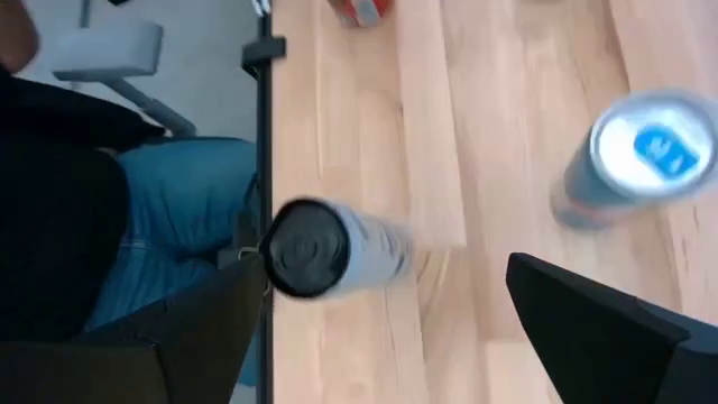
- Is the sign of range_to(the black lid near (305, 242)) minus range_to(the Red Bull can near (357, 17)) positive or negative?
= negative
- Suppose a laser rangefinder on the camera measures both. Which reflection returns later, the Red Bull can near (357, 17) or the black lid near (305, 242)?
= the Red Bull can
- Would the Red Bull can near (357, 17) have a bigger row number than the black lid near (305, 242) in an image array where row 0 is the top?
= no
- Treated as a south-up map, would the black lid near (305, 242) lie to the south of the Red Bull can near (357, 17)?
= no
